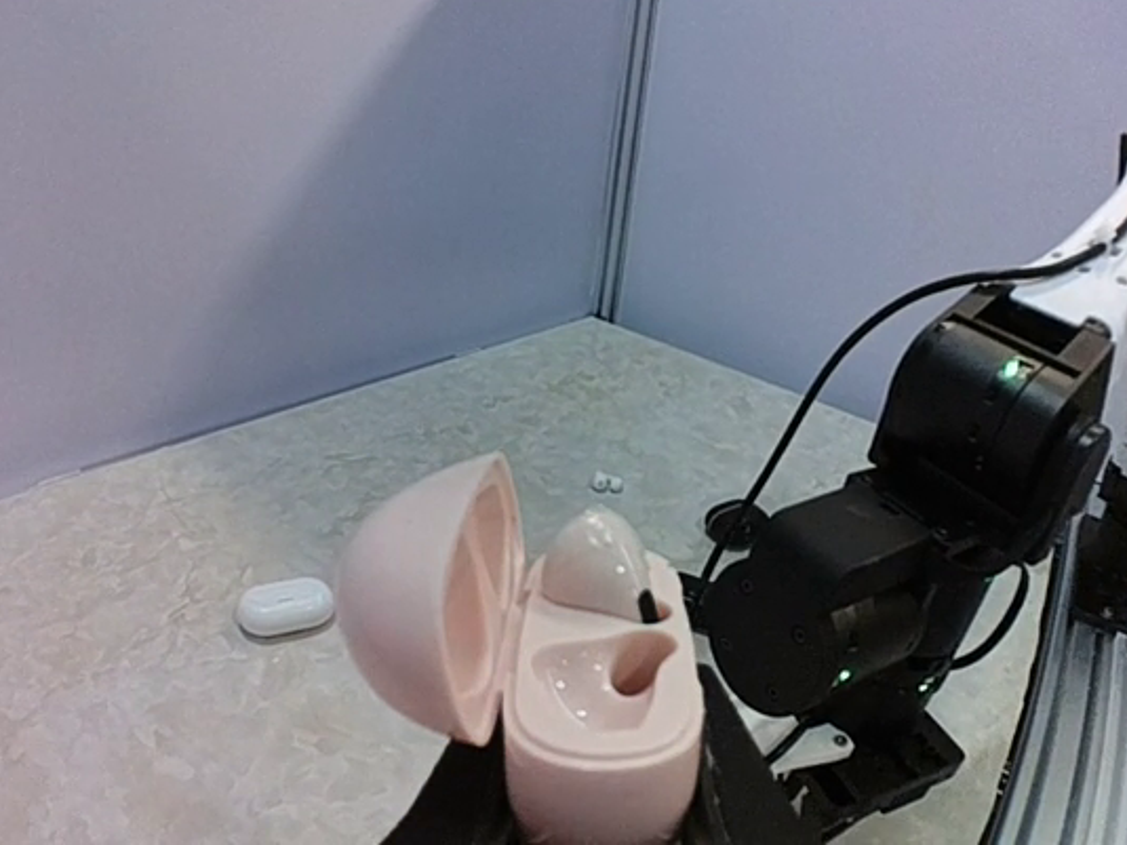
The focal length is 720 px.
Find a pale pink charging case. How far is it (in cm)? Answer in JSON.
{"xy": [456, 635], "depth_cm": 6.7}
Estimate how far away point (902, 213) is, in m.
0.825
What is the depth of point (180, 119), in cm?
53.7
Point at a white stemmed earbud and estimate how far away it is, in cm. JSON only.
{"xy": [595, 570], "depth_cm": 8.2}
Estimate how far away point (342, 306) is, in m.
0.743
